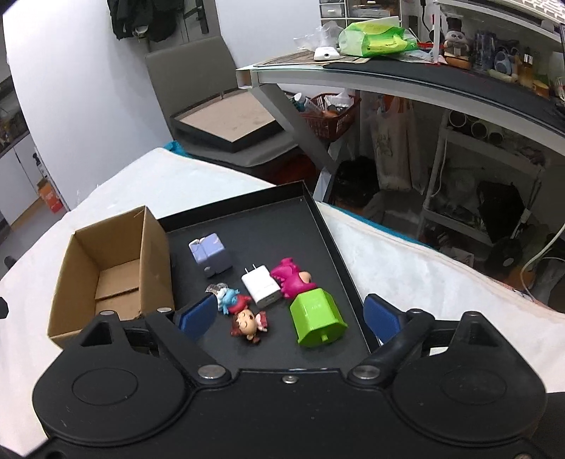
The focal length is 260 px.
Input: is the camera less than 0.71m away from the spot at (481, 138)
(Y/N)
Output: Y
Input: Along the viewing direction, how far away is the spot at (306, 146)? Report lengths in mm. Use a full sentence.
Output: In this image, the depth of the spot at (306, 146) is roughly 643mm.
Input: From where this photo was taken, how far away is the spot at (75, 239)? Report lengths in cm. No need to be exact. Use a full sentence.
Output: The distance between the lens and the spot at (75, 239) is 31cm.
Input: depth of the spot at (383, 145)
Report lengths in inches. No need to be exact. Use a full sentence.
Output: From the viewpoint of this photo, the spot at (383, 145) is 25in away.
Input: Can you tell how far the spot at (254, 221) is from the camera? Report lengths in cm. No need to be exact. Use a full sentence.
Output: The camera is separated from the spot at (254, 221) by 43cm.
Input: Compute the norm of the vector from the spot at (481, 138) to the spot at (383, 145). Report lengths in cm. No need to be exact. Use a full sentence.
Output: From the spot at (481, 138) to the spot at (383, 145) it is 26cm.
